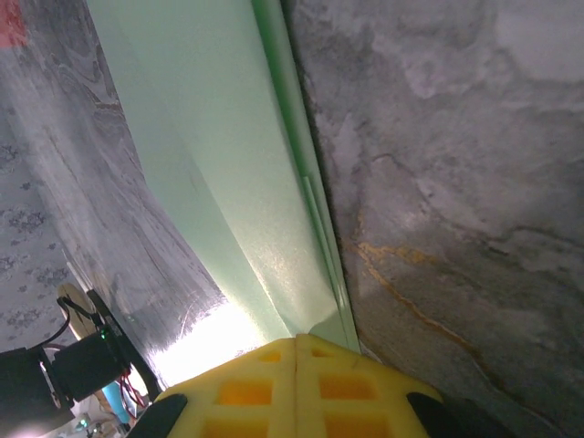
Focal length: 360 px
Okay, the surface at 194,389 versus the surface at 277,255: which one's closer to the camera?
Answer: surface at 194,389
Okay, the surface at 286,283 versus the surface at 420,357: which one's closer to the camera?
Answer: surface at 420,357
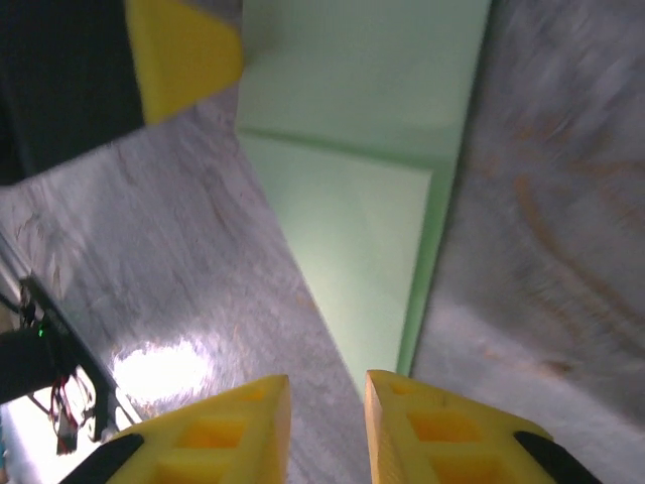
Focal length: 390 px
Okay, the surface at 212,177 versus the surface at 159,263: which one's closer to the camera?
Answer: surface at 212,177
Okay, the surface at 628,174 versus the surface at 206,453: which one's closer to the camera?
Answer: surface at 206,453
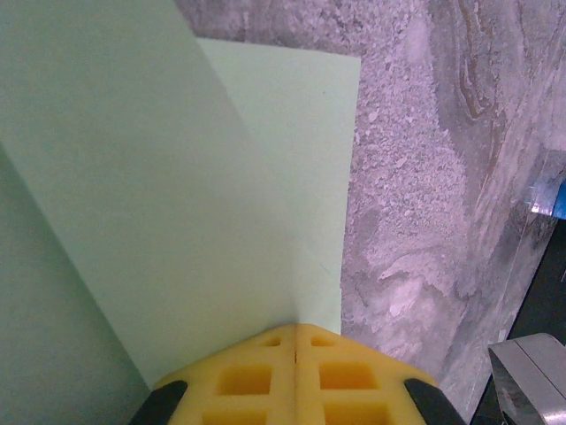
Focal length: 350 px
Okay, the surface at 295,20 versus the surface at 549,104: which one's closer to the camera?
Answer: surface at 295,20
